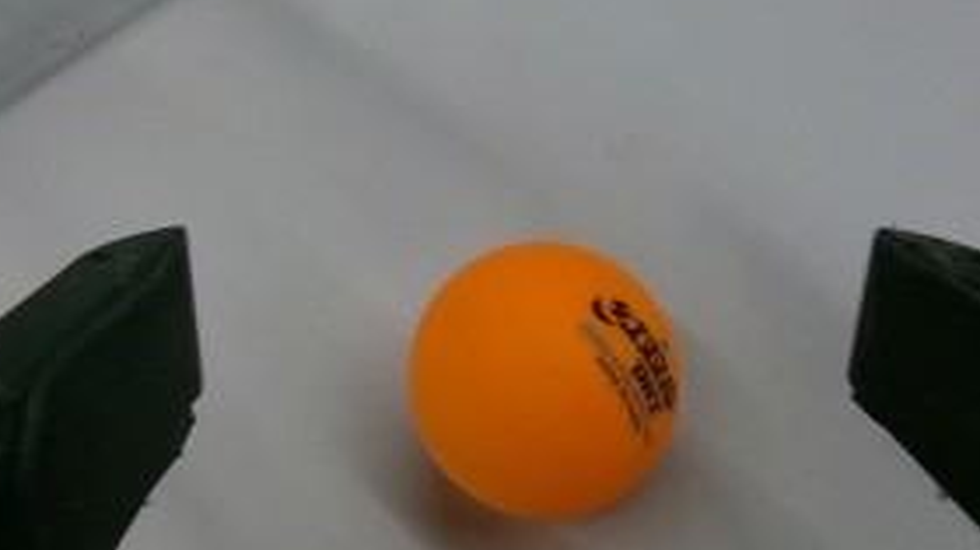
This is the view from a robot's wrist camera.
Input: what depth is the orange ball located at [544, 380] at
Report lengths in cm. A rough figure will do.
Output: Roughly 10 cm
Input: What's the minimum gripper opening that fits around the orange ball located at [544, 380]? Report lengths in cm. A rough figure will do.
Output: Roughly 4 cm
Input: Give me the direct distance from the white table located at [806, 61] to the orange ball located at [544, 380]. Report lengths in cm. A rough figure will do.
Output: Roughly 11 cm
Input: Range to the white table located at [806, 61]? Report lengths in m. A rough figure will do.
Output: Roughly 0.17 m
